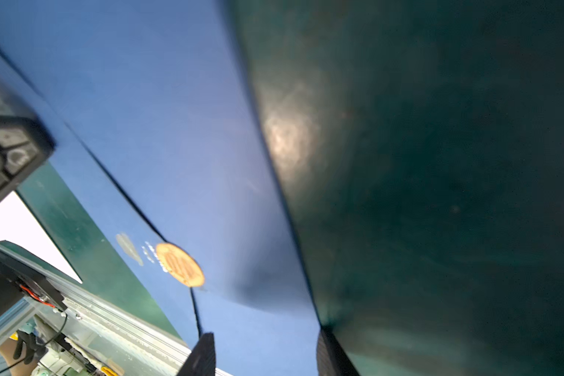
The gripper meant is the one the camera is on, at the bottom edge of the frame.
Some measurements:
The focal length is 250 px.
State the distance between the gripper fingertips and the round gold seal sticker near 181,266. About 51 mm.
